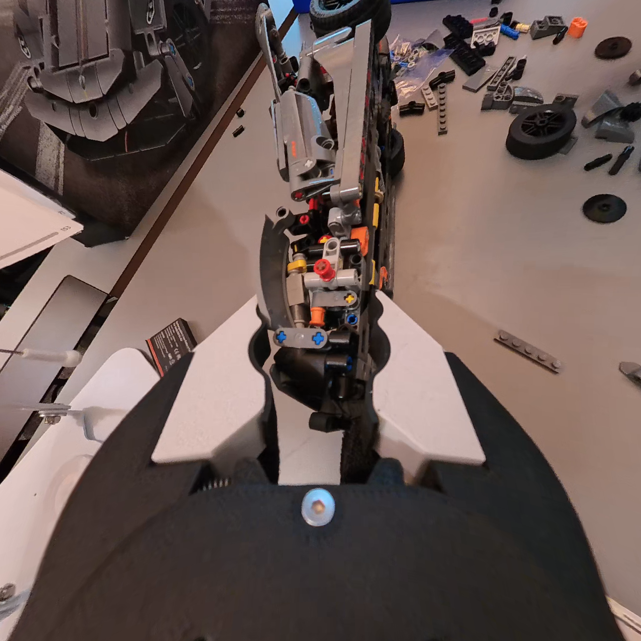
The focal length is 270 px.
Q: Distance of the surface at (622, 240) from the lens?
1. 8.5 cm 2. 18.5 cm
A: 2
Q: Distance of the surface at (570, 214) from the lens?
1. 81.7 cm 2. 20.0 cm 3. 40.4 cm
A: 2
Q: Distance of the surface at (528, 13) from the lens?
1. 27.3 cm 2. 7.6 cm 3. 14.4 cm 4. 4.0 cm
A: 1
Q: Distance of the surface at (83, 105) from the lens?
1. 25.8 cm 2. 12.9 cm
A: 1
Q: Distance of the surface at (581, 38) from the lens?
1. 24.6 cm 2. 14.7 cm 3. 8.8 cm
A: 1
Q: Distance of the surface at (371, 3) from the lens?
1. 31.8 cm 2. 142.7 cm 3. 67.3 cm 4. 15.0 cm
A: 4
